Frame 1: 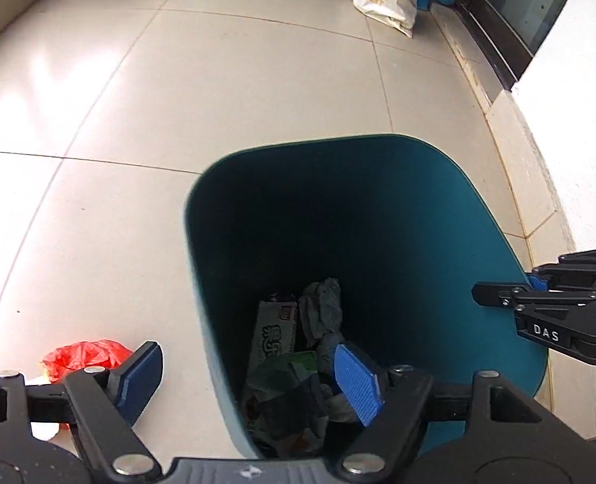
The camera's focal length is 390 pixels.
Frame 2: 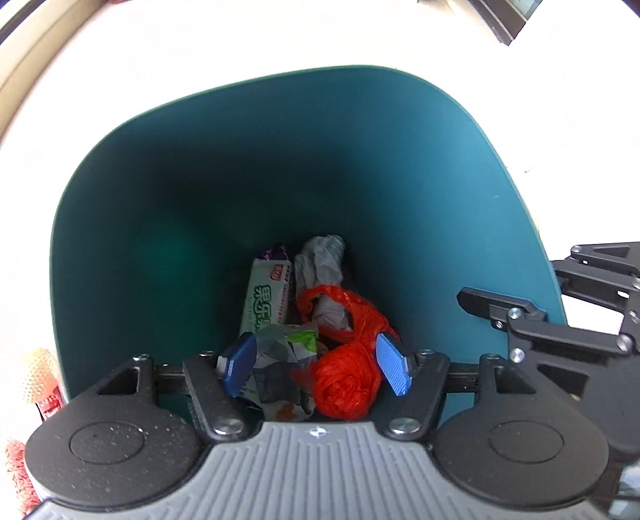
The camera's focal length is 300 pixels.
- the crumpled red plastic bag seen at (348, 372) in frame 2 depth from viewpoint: 29.3 cm
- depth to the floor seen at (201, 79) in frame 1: 75.6 cm
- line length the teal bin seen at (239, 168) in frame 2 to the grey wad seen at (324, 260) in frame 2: 17.0 cm
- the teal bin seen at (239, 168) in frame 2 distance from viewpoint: 21.7 cm
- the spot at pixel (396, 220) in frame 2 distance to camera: 26.1 cm
